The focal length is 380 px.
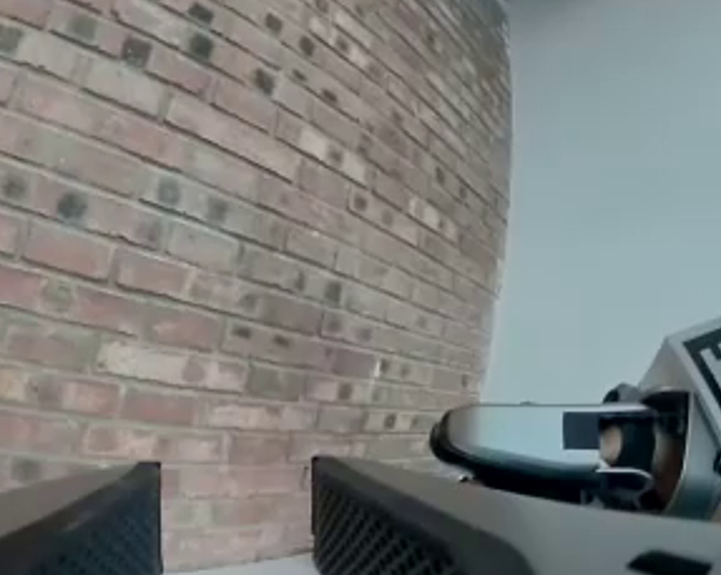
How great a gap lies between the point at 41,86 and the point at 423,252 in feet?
2.594

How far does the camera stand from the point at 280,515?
631 mm

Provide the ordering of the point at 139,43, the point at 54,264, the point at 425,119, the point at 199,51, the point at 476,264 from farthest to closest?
the point at 476,264
the point at 425,119
the point at 199,51
the point at 139,43
the point at 54,264

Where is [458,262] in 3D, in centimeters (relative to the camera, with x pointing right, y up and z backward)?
(25.5, 6.4, -102.1)

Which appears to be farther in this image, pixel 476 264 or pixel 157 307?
pixel 476 264

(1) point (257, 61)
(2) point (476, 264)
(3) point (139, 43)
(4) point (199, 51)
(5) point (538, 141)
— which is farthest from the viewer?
(5) point (538, 141)

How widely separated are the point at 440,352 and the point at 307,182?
568 mm

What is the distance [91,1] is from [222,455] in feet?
2.291

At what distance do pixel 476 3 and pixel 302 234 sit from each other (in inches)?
46.38

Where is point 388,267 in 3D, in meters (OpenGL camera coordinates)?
(0.057, 0.041, -0.801)

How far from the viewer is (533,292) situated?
1190 millimetres

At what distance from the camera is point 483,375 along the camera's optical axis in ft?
3.911

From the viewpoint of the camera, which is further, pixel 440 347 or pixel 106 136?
pixel 440 347

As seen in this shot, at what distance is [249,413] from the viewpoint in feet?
1.862

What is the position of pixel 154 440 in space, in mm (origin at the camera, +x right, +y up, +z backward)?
(-274, -219, -450)

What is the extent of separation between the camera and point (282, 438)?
0.621m

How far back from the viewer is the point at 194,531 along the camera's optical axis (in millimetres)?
501

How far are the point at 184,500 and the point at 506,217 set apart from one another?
1195 millimetres

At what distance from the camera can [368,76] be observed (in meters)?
0.746

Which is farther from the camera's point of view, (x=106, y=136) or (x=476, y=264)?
(x=476, y=264)

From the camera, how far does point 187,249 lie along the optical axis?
1.558ft

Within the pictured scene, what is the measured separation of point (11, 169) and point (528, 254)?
4.270 feet

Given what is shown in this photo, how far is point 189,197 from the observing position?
1.552 ft
